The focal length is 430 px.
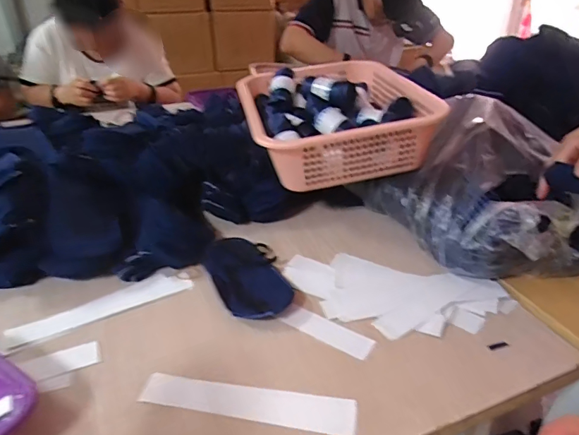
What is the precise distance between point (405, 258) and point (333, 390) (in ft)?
0.84

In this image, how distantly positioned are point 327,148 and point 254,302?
0.802ft

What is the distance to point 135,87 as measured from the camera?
1313 millimetres

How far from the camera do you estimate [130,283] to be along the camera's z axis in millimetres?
602

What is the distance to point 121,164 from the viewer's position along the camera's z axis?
71.1 centimetres

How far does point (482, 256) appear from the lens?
0.55 metres

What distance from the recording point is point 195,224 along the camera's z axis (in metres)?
0.66

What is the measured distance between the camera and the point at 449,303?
1.760 feet

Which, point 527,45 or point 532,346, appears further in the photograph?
point 527,45

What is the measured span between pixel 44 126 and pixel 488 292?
0.96 m

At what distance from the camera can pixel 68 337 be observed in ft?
1.69

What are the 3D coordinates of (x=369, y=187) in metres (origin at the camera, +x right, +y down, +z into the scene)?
(0.137, -0.051, 0.729)

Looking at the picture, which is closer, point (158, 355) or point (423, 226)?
point (158, 355)

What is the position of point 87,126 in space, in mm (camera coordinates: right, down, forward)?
(-442, -200, 970)

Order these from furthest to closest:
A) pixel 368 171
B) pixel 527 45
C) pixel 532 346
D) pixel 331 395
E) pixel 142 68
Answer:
1. pixel 142 68
2. pixel 527 45
3. pixel 368 171
4. pixel 532 346
5. pixel 331 395

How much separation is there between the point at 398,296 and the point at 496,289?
0.450 feet

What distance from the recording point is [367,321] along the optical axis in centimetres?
52.7

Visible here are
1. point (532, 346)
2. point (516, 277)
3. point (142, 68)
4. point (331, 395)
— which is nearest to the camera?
point (331, 395)

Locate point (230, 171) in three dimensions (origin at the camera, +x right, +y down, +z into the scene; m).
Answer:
(-0.097, -0.076, 0.720)

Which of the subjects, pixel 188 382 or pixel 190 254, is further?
pixel 190 254

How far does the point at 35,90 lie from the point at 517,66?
1333mm

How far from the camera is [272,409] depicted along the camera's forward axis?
0.43 meters

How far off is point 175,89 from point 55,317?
107.3 cm
